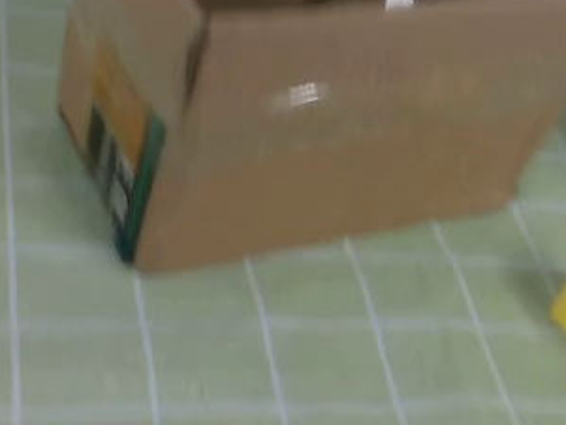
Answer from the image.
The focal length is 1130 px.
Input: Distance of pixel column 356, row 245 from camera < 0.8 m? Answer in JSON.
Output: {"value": true}
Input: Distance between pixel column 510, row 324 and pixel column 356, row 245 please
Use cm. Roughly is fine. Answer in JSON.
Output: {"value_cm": 7}
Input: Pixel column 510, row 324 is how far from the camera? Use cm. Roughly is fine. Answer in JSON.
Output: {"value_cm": 46}
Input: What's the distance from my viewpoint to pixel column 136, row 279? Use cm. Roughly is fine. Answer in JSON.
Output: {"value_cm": 43}
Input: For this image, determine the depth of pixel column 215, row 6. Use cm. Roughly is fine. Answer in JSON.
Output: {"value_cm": 48}
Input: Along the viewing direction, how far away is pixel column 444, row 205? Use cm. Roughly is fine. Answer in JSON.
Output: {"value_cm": 49}
